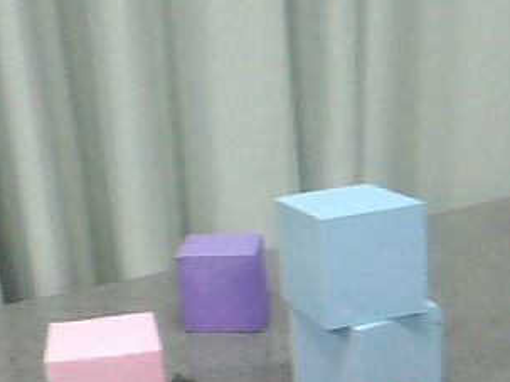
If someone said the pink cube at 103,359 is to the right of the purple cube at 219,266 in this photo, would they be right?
No.
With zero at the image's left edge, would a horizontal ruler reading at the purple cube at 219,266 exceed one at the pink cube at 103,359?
Yes.
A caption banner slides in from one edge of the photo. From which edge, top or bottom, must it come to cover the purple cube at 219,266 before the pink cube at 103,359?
Top.
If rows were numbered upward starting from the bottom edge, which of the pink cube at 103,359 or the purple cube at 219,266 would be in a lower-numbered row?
The pink cube.
